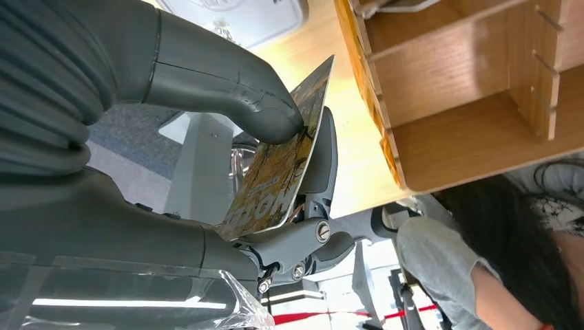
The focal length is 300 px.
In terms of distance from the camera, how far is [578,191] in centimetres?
43.2

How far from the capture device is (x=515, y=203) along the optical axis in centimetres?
44.0

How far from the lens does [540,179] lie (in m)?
0.46

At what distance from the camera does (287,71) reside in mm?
241

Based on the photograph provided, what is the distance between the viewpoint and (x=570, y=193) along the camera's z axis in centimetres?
43.7

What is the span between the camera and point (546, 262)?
408 millimetres

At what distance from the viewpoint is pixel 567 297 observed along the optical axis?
396mm

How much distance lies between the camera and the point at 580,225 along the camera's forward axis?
0.42 meters
